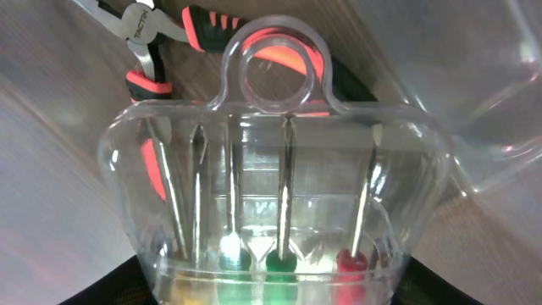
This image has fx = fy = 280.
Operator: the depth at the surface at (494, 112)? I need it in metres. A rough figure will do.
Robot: Roughly 0.13 m.
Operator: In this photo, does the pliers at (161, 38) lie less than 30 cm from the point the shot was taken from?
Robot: Yes.
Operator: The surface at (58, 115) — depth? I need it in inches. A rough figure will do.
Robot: Roughly 6 in.
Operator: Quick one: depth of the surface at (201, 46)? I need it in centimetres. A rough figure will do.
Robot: Roughly 11 cm.
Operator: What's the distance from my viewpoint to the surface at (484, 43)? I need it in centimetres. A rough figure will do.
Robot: Roughly 12 cm.
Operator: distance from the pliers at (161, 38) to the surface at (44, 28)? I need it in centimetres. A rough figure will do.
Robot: Roughly 7 cm.
